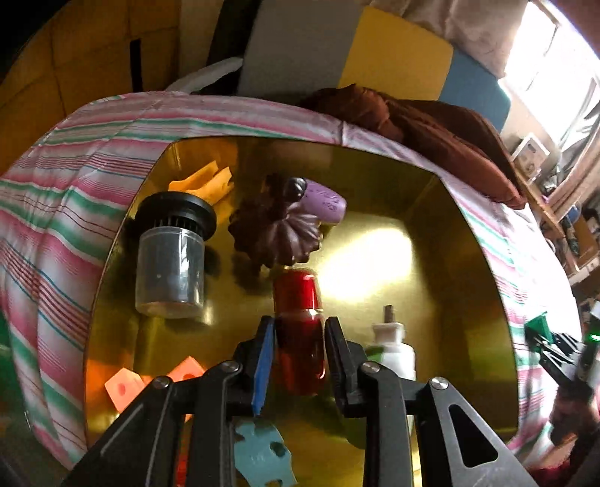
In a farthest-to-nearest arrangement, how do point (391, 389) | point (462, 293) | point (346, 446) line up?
point (462, 293) > point (346, 446) > point (391, 389)

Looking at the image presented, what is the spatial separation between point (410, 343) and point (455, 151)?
1.215 ft

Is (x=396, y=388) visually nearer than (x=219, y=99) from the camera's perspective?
Yes

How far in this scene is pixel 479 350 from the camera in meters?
0.15

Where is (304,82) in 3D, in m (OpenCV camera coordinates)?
(0.023, -0.661, 0.662)

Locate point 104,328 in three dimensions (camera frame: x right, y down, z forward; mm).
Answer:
(-106, 36, 89)

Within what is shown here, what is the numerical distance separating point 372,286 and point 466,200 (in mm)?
294

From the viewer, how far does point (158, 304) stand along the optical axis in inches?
4.15

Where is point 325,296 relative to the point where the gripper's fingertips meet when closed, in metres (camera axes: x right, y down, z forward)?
(0.021, -0.009, 0.039)

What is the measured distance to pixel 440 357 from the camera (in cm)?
15.9

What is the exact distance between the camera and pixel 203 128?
0.857 feet

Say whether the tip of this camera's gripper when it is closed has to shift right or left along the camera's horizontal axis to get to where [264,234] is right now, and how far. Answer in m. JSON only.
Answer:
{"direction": "left", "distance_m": 0.020}

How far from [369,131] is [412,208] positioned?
188 millimetres

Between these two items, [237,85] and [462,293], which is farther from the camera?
[237,85]

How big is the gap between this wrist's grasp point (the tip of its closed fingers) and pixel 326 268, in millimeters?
64

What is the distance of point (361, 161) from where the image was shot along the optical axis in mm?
205

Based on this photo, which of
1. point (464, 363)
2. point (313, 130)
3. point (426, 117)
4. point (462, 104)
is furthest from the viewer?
point (462, 104)

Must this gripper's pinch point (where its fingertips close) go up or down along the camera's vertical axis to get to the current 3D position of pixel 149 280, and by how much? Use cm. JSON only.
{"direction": "up", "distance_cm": 2.5}

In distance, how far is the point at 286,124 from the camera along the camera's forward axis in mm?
293

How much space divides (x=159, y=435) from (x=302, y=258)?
0.408 ft

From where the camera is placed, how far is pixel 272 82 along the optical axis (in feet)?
2.21

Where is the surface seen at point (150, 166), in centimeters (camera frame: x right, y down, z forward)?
(-17.1, -11.0, 21.0)

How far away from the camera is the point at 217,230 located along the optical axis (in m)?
0.18

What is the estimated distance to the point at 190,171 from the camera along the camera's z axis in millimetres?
186

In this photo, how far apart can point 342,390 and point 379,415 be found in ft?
0.07

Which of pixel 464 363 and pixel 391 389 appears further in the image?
pixel 464 363

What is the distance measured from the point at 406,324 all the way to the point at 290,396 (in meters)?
0.11
